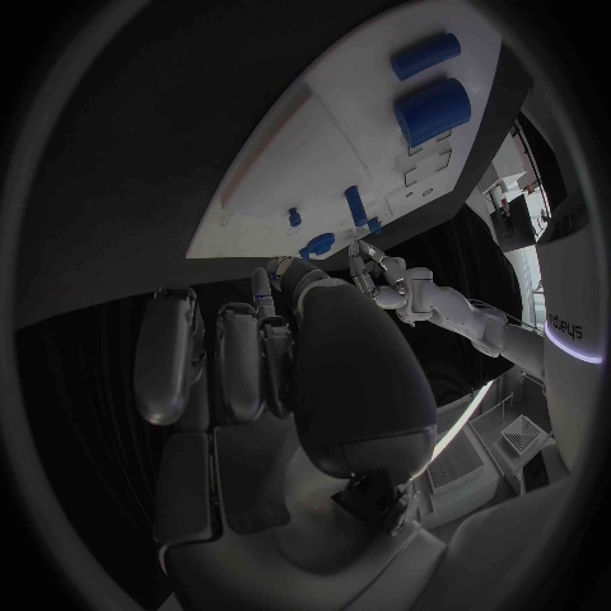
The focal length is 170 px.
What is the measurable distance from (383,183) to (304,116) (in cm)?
17.7

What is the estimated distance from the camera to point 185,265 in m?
0.222

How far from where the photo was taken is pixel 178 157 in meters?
0.087

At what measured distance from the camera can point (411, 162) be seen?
14.4cm

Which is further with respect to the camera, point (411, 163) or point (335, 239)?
point (335, 239)

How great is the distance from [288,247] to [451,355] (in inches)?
57.61

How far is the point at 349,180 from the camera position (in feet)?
0.528

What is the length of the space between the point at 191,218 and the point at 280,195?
0.314 feet

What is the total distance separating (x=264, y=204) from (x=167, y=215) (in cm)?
9.8

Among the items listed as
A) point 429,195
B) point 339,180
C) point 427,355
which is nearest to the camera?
point 339,180

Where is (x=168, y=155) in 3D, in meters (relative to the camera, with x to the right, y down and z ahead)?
(-0.093, -0.084, 0.081)

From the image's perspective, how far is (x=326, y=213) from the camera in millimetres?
225

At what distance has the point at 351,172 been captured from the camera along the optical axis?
0.150m

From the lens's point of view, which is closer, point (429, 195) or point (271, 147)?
point (271, 147)

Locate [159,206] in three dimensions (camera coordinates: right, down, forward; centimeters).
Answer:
(-12.8, -7.1, 11.4)

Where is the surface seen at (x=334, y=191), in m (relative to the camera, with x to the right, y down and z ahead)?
(0.037, -0.101, 0.173)

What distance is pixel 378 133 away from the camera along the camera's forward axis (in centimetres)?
11.9

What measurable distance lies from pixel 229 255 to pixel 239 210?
119 millimetres

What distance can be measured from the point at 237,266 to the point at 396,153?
299 mm

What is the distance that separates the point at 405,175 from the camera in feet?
0.523

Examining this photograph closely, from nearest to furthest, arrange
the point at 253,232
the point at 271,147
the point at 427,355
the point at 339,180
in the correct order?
the point at 271,147, the point at 339,180, the point at 253,232, the point at 427,355

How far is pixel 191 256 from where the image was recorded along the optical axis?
0.201m

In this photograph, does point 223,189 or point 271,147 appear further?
point 223,189
